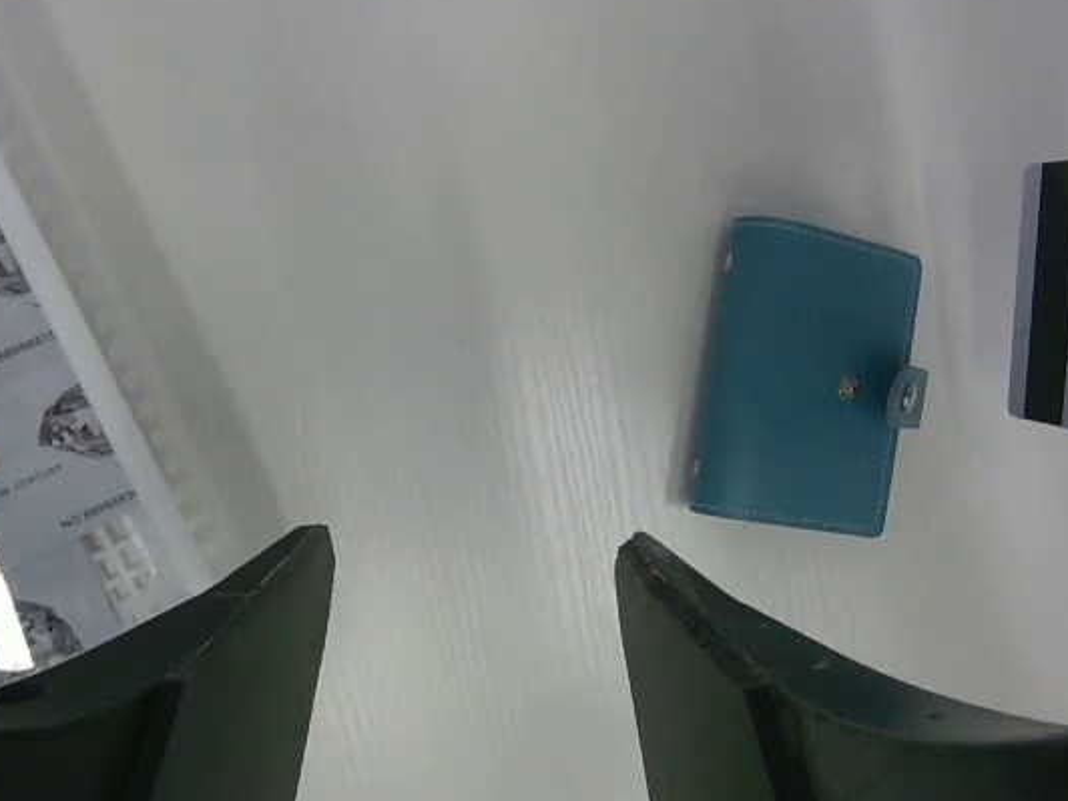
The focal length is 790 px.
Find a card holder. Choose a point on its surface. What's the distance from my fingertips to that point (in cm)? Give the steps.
Where the fingertips would meet: at (468, 554), depth ≈ 14.9 cm
Card holder: at (812, 386), depth ≈ 27.3 cm
Ahead = object depth − fingertip depth = 27.3 − 14.9 = 12.4 cm
Right of the fingertips ≈ 12.1 cm
Down from the fingertips ≈ -4.2 cm
Straight-line distance = √(ahead² + right² + down²) = √(12.4² + 12.1² + (-4.2)²) = 17.8 cm
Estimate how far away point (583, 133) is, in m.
0.266
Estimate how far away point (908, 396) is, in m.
0.263
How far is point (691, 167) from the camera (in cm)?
27.5
